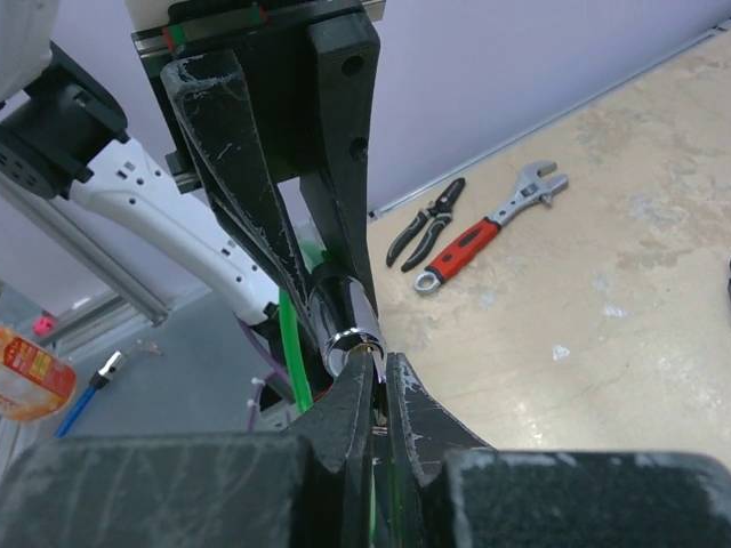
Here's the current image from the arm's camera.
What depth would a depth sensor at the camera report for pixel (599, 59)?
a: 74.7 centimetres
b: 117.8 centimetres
a: 74.7 centimetres
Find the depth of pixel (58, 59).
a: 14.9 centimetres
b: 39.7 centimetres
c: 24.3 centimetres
b: 39.7 centimetres
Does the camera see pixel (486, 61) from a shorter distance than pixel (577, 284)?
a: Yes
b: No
b: No
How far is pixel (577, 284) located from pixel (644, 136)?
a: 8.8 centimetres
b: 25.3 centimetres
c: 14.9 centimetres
b: 25.3 centimetres
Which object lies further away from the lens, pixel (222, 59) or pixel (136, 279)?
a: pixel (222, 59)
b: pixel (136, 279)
b: pixel (136, 279)
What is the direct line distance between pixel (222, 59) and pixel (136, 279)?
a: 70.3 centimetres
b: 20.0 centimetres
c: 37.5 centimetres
a: 70.3 centimetres
